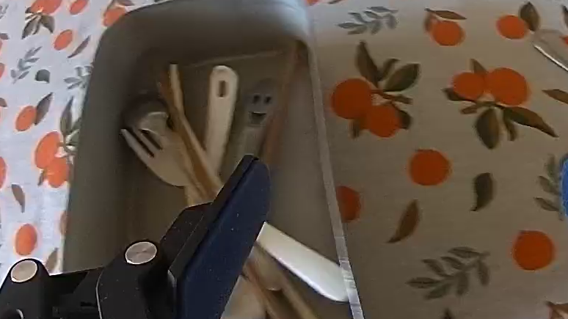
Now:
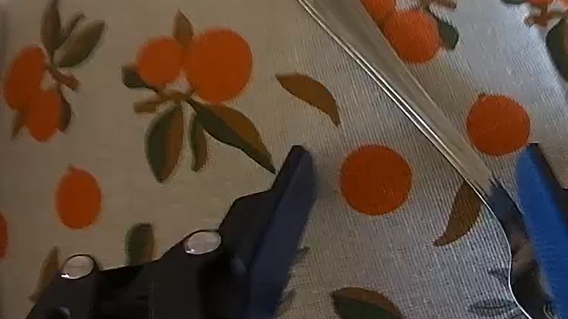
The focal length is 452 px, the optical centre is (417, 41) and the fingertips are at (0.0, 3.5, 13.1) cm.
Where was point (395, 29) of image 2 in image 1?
out of view
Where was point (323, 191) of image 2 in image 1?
out of view
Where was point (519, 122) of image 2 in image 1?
out of view
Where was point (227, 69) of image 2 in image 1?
[514, 88]
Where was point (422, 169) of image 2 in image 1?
out of view
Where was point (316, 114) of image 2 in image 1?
out of view
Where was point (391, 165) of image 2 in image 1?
out of view
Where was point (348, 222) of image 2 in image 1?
out of view
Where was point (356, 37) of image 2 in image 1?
out of view
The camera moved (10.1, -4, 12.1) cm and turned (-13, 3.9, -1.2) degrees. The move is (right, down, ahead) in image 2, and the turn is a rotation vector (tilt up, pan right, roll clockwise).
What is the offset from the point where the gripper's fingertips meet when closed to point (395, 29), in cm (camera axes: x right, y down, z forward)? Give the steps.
Same point in image 1: out of view, so can't triangulate
Estimated depth ~ 15.1 cm
Right of the camera = (x - centre x) * depth / focal length = (395 - 417) * 15.1 / 452 = -0.7 cm
Down from the camera = (y - centre y) * depth / focal length = (29 - 41) * 15.1 / 452 = -0.4 cm
Offset = (right, down, depth) - fingertips = (-0.7, -0.4, 15.1) - (0.0, 3.5, 13.1) = (-0.7, -3.9, 2.0) cm
If I closed now, would that point be between the fingertips? no
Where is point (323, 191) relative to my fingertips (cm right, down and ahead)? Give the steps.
Same point in image 1: out of view, so can't triangulate
Estimated depth ~ 12.3 cm
Right of the camera ~ -2.7 cm
Down from the camera ~ 4.3 cm
Offset = (right, down, depth) - fingertips = (-2.7, 4.3, 12.3) - (0.0, 3.5, 13.1) = (-2.7, 0.8, -0.8) cm
If I closed now, would that point be between the fingertips? maybe
